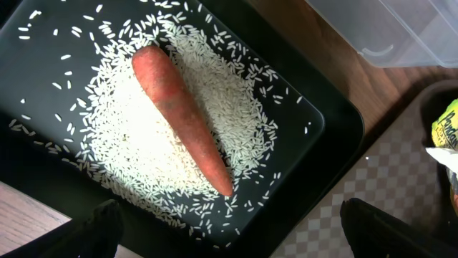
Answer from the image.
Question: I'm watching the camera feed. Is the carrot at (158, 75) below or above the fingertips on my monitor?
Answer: Above.

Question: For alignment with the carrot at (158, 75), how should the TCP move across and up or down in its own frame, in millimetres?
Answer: 49 millimetres to the left; 36 millimetres up.

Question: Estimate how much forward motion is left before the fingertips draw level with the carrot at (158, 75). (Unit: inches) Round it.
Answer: 3 inches.

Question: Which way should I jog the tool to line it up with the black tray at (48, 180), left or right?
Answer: Left.

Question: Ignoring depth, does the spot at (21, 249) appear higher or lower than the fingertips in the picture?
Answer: Lower.

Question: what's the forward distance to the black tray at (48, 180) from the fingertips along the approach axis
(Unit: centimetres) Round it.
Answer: 6 centimetres.

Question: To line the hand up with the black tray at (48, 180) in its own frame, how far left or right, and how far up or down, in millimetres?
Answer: 130 millimetres to the left; 33 millimetres down.

